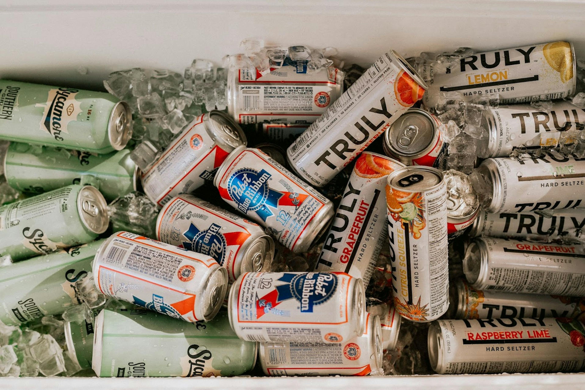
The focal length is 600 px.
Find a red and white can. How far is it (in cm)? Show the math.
Location: (296, 306)
Endpoints: (227, 306), (364, 307)
Size in the image = √((364 - 227)² + (307 - 306)²) = 137 px
Actual size ≈ 12.0 cm
Depth = focal length × actual size / size in the image = 600 × 12.0 / 137 = 52.6 cm
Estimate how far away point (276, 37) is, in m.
0.62
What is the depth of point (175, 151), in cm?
63.9
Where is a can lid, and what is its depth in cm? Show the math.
Location: (410, 133)
Endpoints: (389, 147), (432, 117)
Size in the image = √((432 - 389)² + (147 - 117)²) = 52 px
Actual size ≈ 5.3 cm
Depth = focal length × actual size / size in the image = 600 × 5.3 / 52 = 61.2 cm
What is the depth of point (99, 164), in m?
0.66
